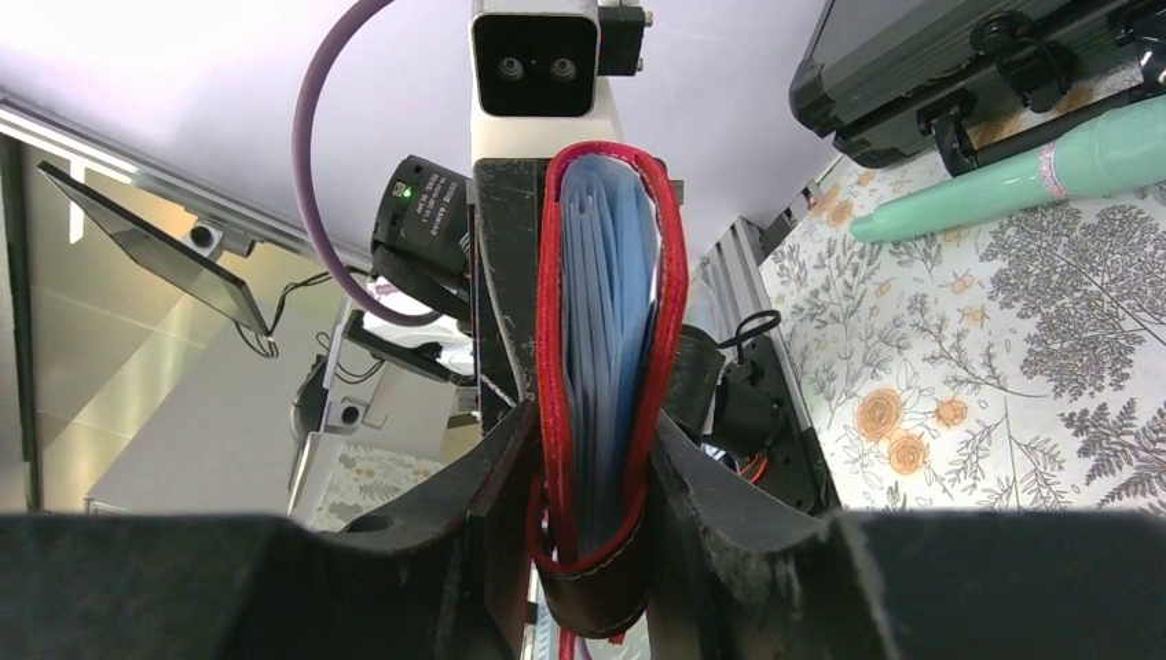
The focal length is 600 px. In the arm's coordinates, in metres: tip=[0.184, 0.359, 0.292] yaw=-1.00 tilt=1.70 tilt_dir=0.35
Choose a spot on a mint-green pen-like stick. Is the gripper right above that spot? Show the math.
Mint-green pen-like stick: at (1107, 157)
Going straight down, the gripper lands: right of the image
Offset right in the image ~ 0.135 m, after correcting for the viewing angle (in raw pixels, the point is left of the landing spot)
Offset up in the image ~ 0.199 m
Image right, in the arm's axes = (cos(yaw), sin(yaw)) = (cos(-1.00), sin(-1.00)) = (0.540, -0.841)
Image up, in the arm's axes = (-sin(yaw), cos(yaw)) = (0.841, 0.540)
Move = offset right * image right + offset up * image up = 0.135 * (0.540, -0.841) + 0.199 * (0.841, 0.540) = (0.240, -0.006) m
New position = tip + move = (0.184, 0.359) + (0.240, -0.006) = (0.424, 0.353) m
Distance to move = sqrt(0.240**2 + (-0.006)**2) = 0.240 m
Lined up (within 0.02 m)? 0.240 >= 0.02, so no
